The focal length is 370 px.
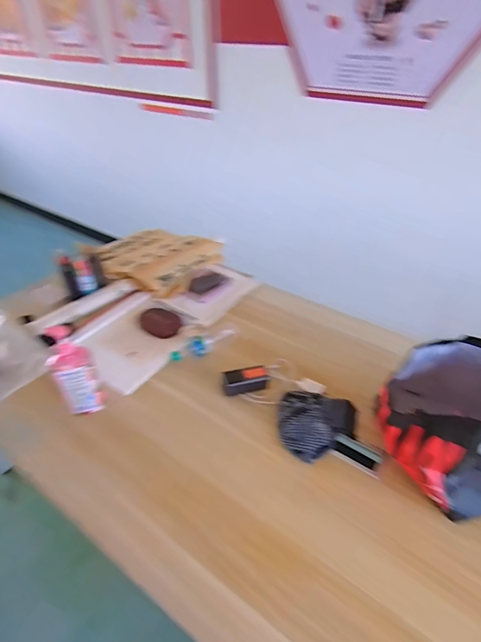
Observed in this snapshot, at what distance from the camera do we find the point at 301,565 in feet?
2.794

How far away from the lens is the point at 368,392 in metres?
0.982

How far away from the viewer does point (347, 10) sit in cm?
136.4

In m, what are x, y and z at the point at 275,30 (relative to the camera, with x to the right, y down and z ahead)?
(0.146, -1.208, 1.539)

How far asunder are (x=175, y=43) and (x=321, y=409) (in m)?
1.848

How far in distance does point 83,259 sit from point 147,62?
4.277 feet

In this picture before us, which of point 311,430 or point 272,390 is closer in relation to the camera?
point 311,430

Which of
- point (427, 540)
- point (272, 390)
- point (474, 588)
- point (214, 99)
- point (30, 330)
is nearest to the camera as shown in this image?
point (474, 588)

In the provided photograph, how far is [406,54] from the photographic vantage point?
4.497 feet

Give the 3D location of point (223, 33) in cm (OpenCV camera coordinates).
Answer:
(-7.6, -128.3, 165.3)

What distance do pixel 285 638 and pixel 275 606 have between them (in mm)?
56

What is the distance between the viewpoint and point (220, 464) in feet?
3.008

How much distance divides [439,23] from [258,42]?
719mm

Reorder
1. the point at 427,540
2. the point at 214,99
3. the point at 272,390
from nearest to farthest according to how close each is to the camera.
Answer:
1. the point at 427,540
2. the point at 272,390
3. the point at 214,99

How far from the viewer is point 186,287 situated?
4.491 feet

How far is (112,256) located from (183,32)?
1.138m

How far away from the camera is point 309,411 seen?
0.920m

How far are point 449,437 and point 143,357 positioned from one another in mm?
822

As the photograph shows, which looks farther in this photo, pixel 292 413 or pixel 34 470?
pixel 34 470

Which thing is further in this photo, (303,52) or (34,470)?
(303,52)

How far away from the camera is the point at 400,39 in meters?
1.356

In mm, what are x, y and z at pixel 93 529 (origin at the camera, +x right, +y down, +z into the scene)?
(-316, 448, 798)

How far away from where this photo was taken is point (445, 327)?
2.022m
